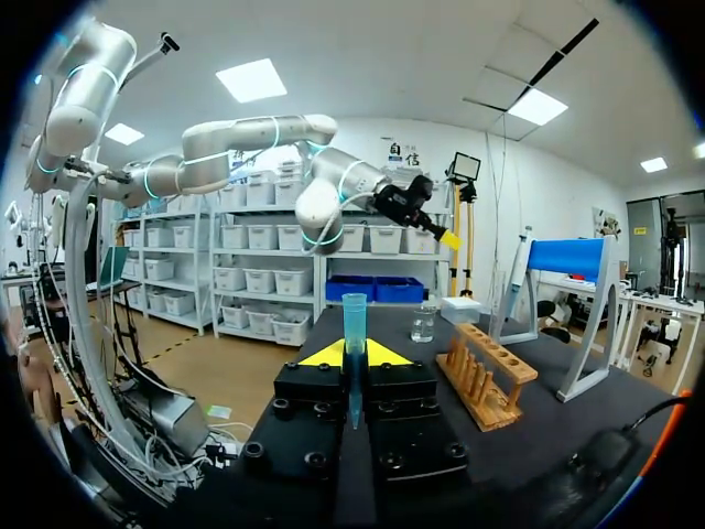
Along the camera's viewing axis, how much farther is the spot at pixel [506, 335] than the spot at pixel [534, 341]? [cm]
The gap is 7.7 cm.
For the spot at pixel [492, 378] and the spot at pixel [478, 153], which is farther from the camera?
It's the spot at pixel [478, 153].
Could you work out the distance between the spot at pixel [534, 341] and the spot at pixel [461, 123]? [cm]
Around 286.2 cm, point to point.
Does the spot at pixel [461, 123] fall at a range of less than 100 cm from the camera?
no
